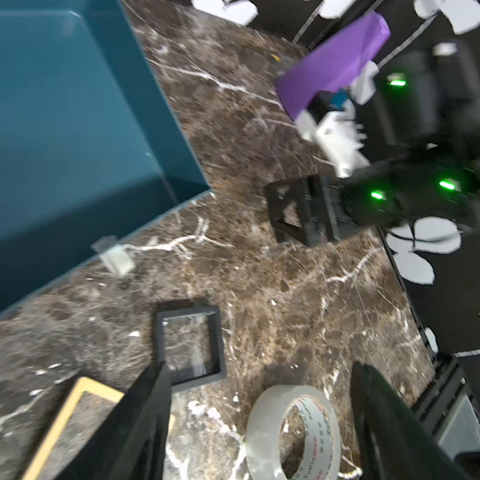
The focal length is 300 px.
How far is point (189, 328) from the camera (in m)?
0.328
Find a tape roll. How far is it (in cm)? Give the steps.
Pixel: (321, 456)
Opposite edges: (246, 435), (339, 435)
Apparent span = 339 − 246 = 93 px
Physical span ≈ 10.4 cm
Depth = focal length × physical span ÷ apparent span = 300 × 10.4 ÷ 93 = 33.5 cm
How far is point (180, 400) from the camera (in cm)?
8.4
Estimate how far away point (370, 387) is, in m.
0.080
